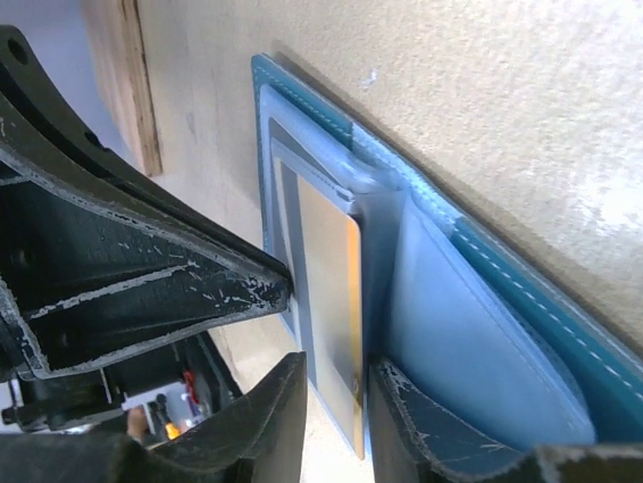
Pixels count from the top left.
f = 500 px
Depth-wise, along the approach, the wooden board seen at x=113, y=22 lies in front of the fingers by 12 inches.
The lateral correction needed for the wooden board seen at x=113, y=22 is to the left.
